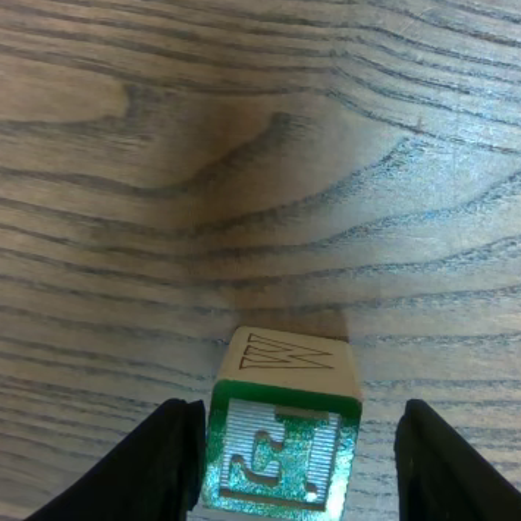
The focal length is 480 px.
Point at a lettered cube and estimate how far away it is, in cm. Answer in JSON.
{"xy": [286, 391], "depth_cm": 9.5}
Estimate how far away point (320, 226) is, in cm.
11.9
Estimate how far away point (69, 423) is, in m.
0.133
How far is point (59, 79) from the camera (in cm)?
11.6
